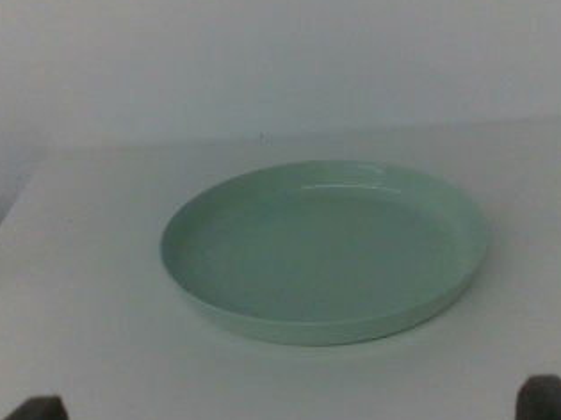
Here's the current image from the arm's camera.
How far away does the surface at (373,223) sit from the point where this was shot?
A. 944 mm
B. 1748 mm
C. 510 mm
D. 275 mm
C.

Camera distance of the surface at (98,353)?
A. 1283 mm
B. 413 mm
C. 728 mm
B.

Work out how far the surface at (446,289) is from the camera's viewpoint.
A. 409 mm
B. 882 mm
A.

